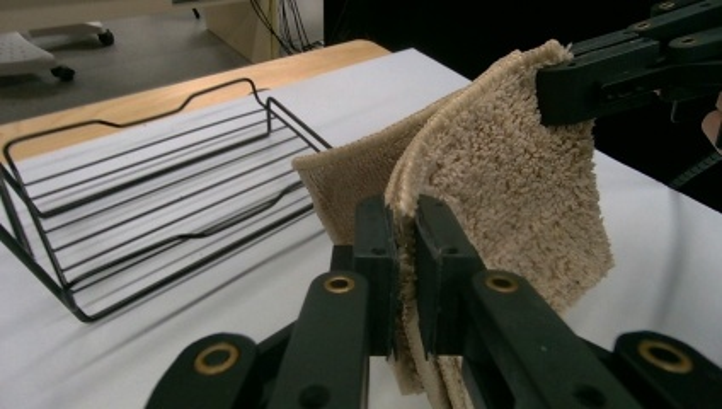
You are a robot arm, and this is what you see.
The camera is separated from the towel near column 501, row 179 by 0.134 m.
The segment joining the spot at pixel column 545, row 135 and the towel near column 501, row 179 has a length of 0.025 m.
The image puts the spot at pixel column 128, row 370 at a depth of 0.207 m.
